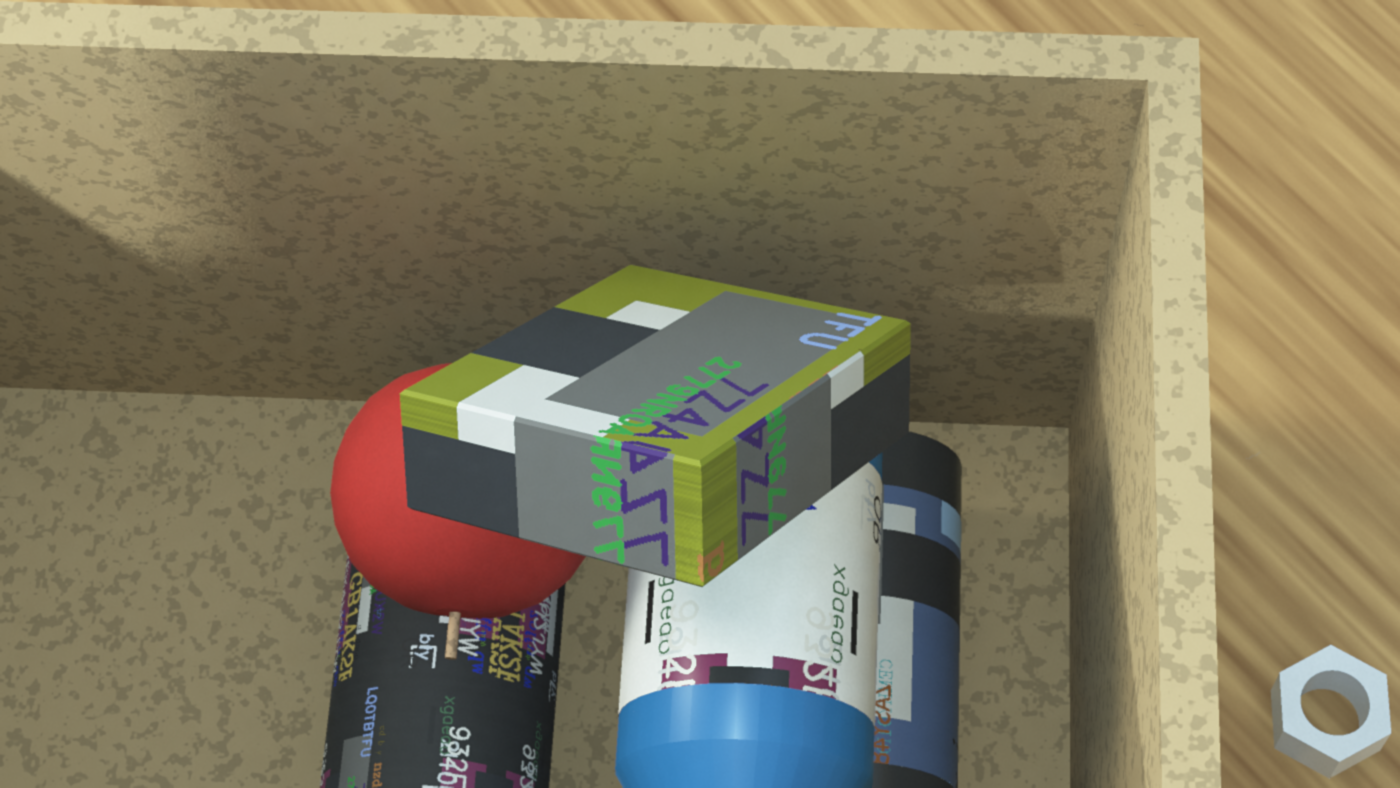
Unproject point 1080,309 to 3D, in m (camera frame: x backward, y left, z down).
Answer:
(-0.638, -0.090, -0.020)

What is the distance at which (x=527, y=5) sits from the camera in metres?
0.76

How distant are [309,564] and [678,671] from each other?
0.15 meters

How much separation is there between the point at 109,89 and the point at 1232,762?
311 mm

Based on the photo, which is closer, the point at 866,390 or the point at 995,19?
the point at 866,390

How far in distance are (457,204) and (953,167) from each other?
112mm

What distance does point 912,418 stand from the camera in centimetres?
69.7

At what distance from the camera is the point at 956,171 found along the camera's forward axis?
58.3 centimetres

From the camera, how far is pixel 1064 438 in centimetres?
69.6

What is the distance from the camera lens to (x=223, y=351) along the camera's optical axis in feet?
2.24

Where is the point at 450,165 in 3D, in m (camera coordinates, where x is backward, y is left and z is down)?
(-0.593, 0.055, -0.050)

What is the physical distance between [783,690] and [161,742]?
0.593ft

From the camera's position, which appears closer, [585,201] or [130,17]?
[130,17]

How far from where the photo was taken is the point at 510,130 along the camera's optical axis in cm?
57.8

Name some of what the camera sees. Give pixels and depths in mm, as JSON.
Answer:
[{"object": "nut", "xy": [1340, 680], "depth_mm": 660}]

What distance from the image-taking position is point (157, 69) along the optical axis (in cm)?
56.3

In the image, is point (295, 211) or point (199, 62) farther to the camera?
point (295, 211)

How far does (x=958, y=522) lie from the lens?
25.75 inches
